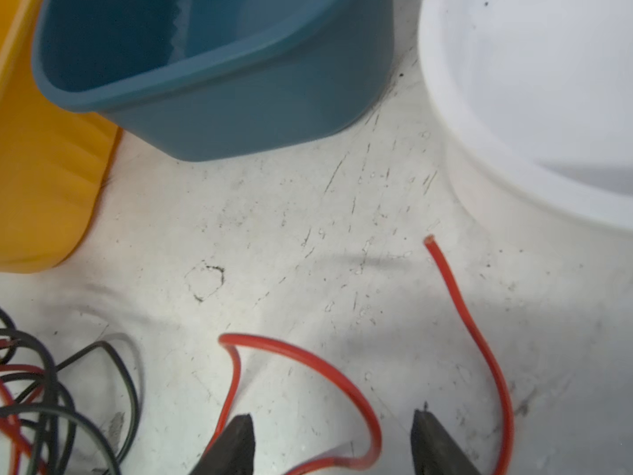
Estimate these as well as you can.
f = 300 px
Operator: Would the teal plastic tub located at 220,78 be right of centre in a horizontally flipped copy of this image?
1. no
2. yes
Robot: 2
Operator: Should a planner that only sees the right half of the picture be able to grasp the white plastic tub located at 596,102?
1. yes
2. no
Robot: 1
